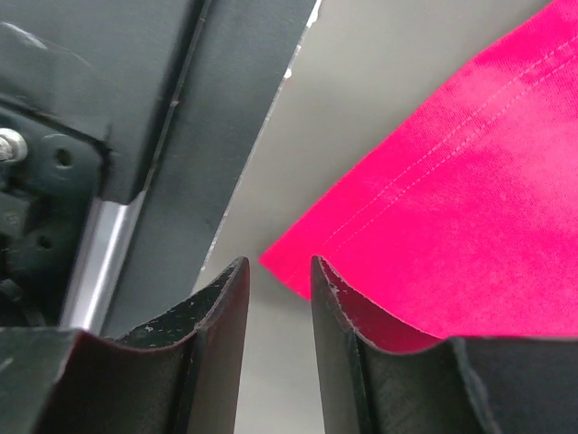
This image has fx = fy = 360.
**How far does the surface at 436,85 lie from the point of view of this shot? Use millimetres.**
138 millimeters

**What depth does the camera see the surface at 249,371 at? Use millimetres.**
189 millimeters

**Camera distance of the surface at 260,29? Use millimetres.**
145 millimeters

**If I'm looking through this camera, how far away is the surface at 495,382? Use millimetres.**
31 millimeters

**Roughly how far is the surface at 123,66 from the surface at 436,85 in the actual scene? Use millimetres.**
120 millimeters

